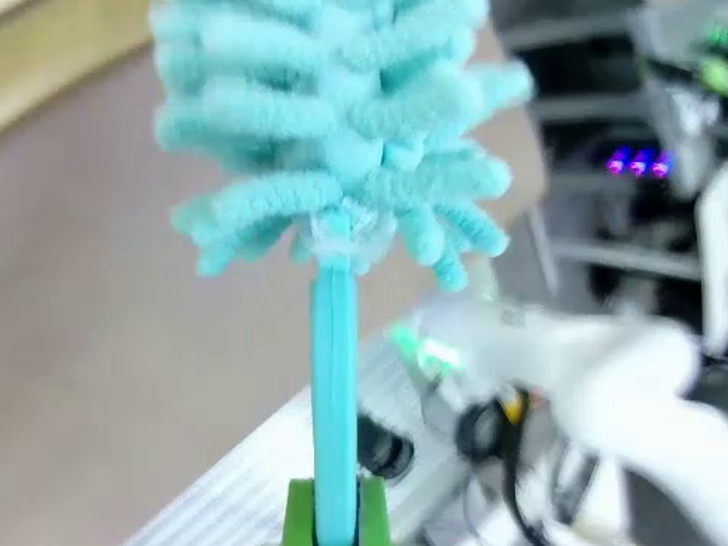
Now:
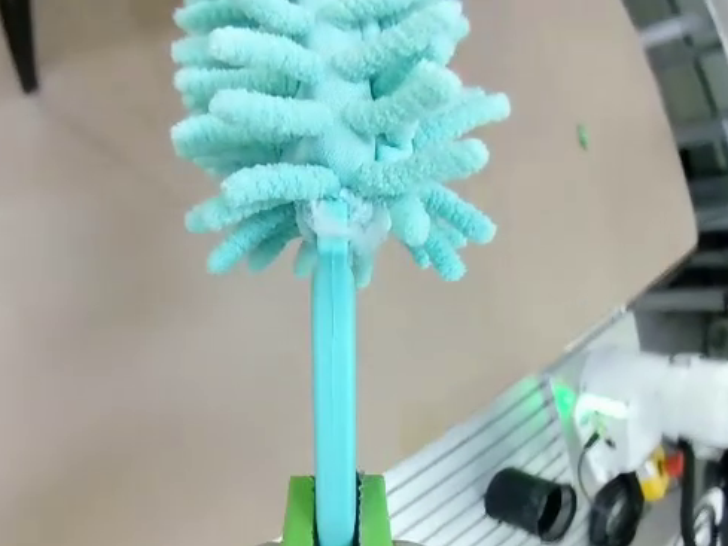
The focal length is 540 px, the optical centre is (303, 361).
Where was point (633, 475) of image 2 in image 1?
[491, 401]
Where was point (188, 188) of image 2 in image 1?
out of view
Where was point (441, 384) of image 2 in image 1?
[229, 407]
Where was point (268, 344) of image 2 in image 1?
[70, 420]
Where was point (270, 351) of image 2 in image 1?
[73, 424]
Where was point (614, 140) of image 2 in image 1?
hidden
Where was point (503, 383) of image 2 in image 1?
[294, 389]
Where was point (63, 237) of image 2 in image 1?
out of view
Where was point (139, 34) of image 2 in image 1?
out of view
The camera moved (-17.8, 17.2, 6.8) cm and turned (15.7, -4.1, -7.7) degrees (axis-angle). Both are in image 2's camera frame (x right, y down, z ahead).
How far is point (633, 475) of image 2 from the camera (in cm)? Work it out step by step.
Match in image 1: (491, 401)
Lens distortion: too large to triangulate
Estimated depth ≈ 79.3 cm
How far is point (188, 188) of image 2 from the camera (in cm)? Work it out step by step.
Match in image 1: out of view, so can't triangulate
Estimated depth ≈ 36.7 cm
